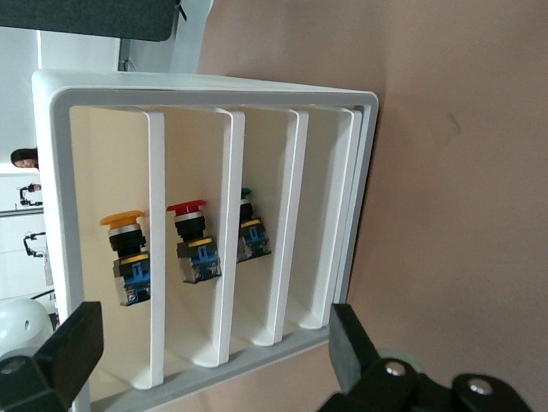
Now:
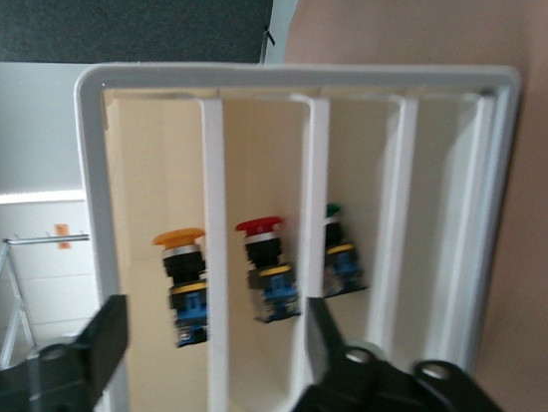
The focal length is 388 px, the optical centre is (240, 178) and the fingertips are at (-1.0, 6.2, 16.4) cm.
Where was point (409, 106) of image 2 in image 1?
[302, 117]
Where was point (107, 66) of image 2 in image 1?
[74, 87]
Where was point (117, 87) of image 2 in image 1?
[83, 104]
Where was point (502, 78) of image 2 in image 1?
[366, 100]
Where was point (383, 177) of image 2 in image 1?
[283, 168]
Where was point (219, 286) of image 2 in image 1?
[159, 258]
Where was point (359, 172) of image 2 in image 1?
[265, 163]
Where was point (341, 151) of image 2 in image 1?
[252, 145]
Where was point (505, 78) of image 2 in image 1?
[368, 100]
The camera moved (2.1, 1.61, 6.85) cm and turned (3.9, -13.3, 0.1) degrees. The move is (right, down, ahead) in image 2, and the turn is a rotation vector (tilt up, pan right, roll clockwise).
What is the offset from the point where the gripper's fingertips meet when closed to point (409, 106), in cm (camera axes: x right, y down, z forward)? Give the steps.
Match in image 1: (302, 117)
Lens distortion: small
Without the rotation = (302, 117) rotated by (-3.9, 13.3, -0.1) degrees = (399, 141)
Shift in y = 141 - 106 = 35 px
Pixels from centre = 141 - 178 = -37 px
Depth = (focal length * move down - pixels from centre * move ahead) / shift = (388 * 1.61 - (-37) * 6.85) / 35 = (624.68 - (-253.45)) / 35 = 878.13 / 35 = 25.1 cm
Right of the camera = (x - centre x) * depth / focal length = (409 - 240) * 25.1 / 388 = 10.9 cm
Down from the camera = (y - centre y) * depth / focal length = (106 - 178) * 25.1 / 388 = -4.7 cm
From the fingertips = (right, down, depth) - fingertips = (10.9, -4.7, 25.1) - (-1.0, 6.2, 16.4) = (11.9, -10.9, 8.7) cm
Between the fingers? no
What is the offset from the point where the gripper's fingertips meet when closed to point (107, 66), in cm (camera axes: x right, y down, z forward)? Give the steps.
Match in image 1: (74, 87)
Lens distortion: small
Without the rotation = (74, 87) rotated by (-3.9, 13.3, -0.1) degrees = (174, 120)
Shift in x = 174 - 107 = 67 px
Pixels from centre = 174 - 240 = -66 px
Depth = (focal length * move right - pixels from centre * move ahead) / shift = (388 * 2.1 - (-66) * 6.85) / 67 = (814.8 - (-452.1)) / 67 = 1266.9 / 67 = 18.9 cm
Right of the camera = (x - centre x) * depth / focal length = (107 - 240) * 18.9 / 388 = -6.5 cm
Down from the camera = (y - centre y) * depth / focal length = (66 - 178) * 18.9 / 388 = -5.5 cm
From the fingertips = (right, down, depth) - fingertips = (-6.5, -5.5, 18.9) - (-1.0, 6.2, 16.4) = (-5.5, -11.7, 2.5) cm
Between the fingers? no
